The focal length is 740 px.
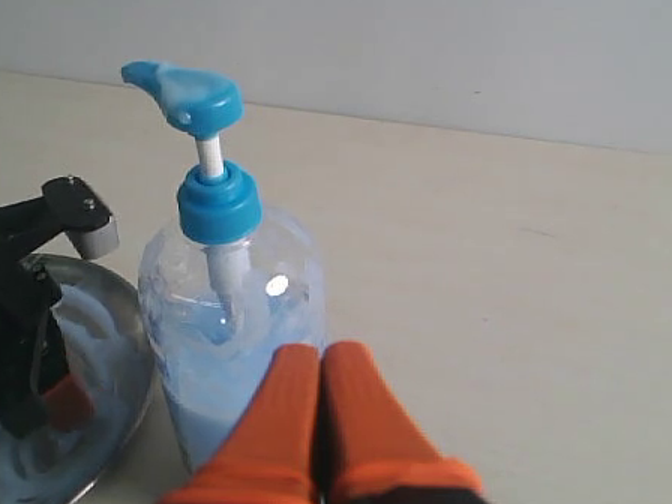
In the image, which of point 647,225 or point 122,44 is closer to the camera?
point 647,225

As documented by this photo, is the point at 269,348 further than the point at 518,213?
No

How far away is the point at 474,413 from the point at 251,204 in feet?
0.791

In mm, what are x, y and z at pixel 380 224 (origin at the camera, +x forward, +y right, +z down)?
(622, 37, -23)

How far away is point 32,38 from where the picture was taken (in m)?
0.830

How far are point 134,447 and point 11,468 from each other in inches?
2.95

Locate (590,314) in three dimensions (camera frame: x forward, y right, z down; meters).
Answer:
(0.534, 0.178, 0.043)

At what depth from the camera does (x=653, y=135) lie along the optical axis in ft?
2.156

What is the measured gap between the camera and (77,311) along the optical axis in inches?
22.13

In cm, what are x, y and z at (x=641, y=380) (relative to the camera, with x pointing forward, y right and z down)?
(48.9, 19.4, 8.1)

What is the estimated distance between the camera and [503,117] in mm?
694

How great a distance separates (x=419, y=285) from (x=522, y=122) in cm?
22.4

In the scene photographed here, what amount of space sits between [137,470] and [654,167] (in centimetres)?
48.9

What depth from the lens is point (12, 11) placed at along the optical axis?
2.660ft

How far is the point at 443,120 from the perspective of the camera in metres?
0.719

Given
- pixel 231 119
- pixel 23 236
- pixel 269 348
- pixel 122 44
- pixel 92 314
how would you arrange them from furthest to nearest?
pixel 122 44 > pixel 92 314 > pixel 23 236 > pixel 269 348 > pixel 231 119

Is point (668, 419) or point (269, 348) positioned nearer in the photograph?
point (269, 348)

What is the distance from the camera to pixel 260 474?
81 mm

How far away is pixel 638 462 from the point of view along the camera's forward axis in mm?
447

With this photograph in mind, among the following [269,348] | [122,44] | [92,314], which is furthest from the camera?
[122,44]

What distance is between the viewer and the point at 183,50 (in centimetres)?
76.7

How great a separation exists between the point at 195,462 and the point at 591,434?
0.237 m

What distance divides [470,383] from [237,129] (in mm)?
379
